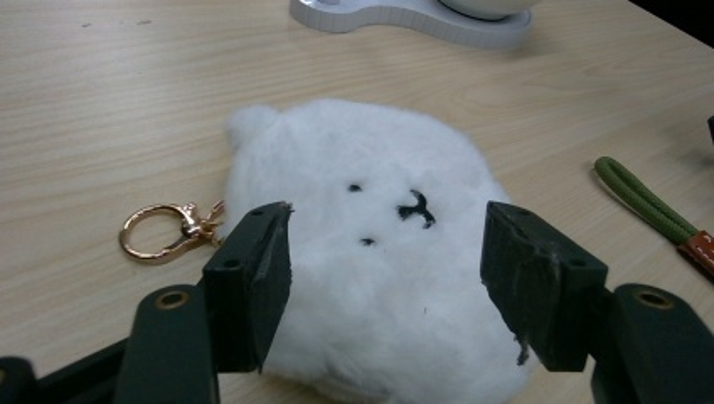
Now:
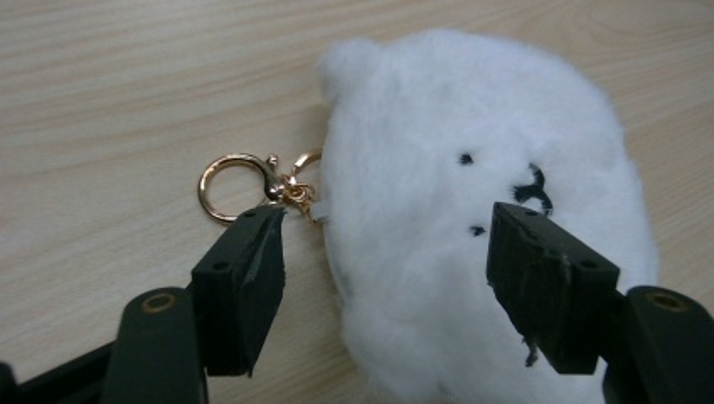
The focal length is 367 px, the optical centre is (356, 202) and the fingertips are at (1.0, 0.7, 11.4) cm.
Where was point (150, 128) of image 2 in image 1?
[82, 190]
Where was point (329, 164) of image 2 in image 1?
[228, 189]
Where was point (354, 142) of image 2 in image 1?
[249, 172]
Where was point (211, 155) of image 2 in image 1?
[136, 208]
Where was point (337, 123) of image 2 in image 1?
[237, 161]
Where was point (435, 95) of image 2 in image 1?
[323, 141]
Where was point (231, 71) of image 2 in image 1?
[160, 146]
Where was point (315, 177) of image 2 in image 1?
[224, 213]
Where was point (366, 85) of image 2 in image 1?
[261, 133]
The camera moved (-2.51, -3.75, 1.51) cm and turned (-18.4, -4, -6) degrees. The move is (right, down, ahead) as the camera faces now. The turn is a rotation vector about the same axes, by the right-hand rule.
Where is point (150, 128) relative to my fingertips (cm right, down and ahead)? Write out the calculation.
In image 1: (82, 190)
Lens distortion: small
Corrected for the turn = (82, 190) rotated by (18.4, 4, 6) degrees = (110, 41)
Shift in y = 41 - 128 = -87 px
Pixels from centre = 41 - 202 = -161 px
Depth = (focal length · move down - pixels from centre · move ahead) / shift = (367 · (-3.75) - (-161) · 1.51) / (-87) = (-1376.25 - (-243.11)) / (-87) = -1133.14 / (-87) = 13.0 cm
Right of the camera = (x - centre x) · depth / focal length = (150 - 356) · 13.0 / 367 = -7.3 cm
Down from the camera = (y - centre y) · depth / focal length = (128 - 202) · 13.0 / 367 = -2.6 cm
From the fingertips = (right, down, depth) - fingertips = (-7.3, -2.6, 13.0) - (1.0, 0.7, 11.4) = (-8.3, -3.3, 1.6) cm
Between the fingers? no
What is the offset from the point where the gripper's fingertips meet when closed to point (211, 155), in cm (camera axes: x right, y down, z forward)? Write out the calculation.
In image 1: (136, 208)
Lens distortion: small
Corrected for the turn = (136, 208) rotated by (18.4, 4, 6) degrees = (165, 66)
Shift in y = 66 - 155 = -89 px
Pixels from centre = 66 - 202 = -136 px
Depth = (focal length · move down - pixels from centre · move ahead) / shift = (367 · (-3.75) - (-136) · 1.51) / (-89) = (-1376.25 - (-205.36)) / (-89) = -1170.89 / (-89) = 13.2 cm
Right of the camera = (x - centre x) · depth / focal length = (211 - 356) · 13.2 / 367 = -5.2 cm
Down from the camera = (y - centre y) · depth / focal length = (155 - 202) · 13.2 / 367 = -1.7 cm
From the fingertips = (right, down, depth) - fingertips = (-5.2, -1.7, 13.2) - (1.0, 0.7, 11.4) = (-6.2, -2.4, 1.8) cm
Between the fingers? no
